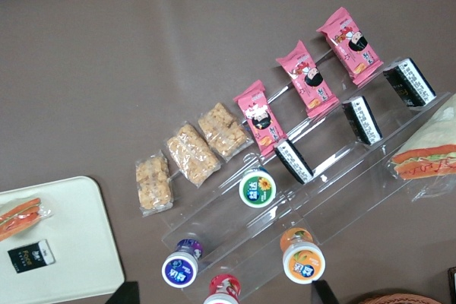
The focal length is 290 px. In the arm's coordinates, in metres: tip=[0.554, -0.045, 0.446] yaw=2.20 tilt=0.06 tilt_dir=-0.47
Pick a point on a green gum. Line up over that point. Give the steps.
Green gum: pixel (258, 189)
Where the gripper would land: (250, 189)
Error right in the picture ≈ 0.011 m
Error up in the picture ≈ 0.000 m
Picture right, in the arm's axes = (cos(yaw), sin(yaw)) = (cos(2.20), sin(2.20)) = (-0.589, 0.808)
Picture up, in the arm's axes = (-sin(yaw), cos(yaw)) = (-0.808, -0.589)
Move = error right * picture right + error up * picture up = 0.011 * (-0.589, 0.808) + 0.000 * (-0.808, -0.589) = (-0.006, 0.009) m
New position = tip + move = (0.554, -0.045) + (-0.006, 0.009) = (0.548, -0.036) m
Length of the move = sqrt((-0.006)^2 + 0.009^2) = 0.011 m
Lined up before the move (within 0.02 m)? 0.011 < 0.02, so yes
